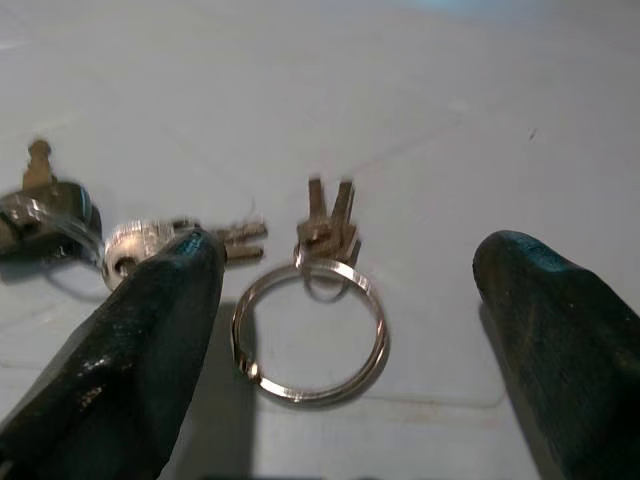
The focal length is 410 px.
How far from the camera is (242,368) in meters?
0.101

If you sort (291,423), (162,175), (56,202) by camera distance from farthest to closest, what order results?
(162,175) → (56,202) → (291,423)

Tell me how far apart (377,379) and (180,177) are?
107 mm

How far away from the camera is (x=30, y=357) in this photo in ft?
0.341

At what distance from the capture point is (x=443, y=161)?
0.558ft

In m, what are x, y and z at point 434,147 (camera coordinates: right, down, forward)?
(0.050, -0.038, 0.178)

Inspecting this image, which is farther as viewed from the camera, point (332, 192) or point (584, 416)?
point (332, 192)

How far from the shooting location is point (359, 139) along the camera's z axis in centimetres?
18.0

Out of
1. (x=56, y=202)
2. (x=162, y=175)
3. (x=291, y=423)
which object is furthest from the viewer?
(x=162, y=175)

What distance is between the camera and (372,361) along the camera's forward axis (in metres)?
0.104

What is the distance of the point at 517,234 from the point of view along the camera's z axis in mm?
95

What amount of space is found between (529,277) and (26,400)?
0.277 ft

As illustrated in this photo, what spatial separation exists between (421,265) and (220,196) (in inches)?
2.99

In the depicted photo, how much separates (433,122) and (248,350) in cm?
14.1

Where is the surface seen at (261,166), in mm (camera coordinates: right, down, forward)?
(-24, -28, 164)

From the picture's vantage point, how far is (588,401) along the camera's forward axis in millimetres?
64

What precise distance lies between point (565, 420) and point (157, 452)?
7.0 centimetres

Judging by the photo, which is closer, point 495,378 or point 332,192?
point 495,378

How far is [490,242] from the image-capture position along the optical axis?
9.9cm

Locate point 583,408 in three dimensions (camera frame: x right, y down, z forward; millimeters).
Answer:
(42, 28, 65)

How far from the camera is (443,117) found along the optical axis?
0.196 metres

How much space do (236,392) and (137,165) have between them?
0.350 ft

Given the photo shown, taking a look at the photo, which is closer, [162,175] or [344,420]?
[344,420]
